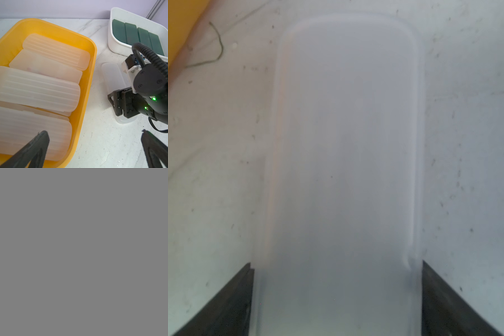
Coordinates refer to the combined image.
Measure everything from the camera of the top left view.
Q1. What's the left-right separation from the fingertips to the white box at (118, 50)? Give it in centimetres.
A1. 9.6 centimetres right, approximately.

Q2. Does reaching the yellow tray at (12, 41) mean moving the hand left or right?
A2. Easy: left.

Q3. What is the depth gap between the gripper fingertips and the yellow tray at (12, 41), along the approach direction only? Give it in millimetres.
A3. 229 millimetres forward.

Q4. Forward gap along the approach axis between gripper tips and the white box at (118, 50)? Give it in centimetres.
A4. 36.5 centimetres.

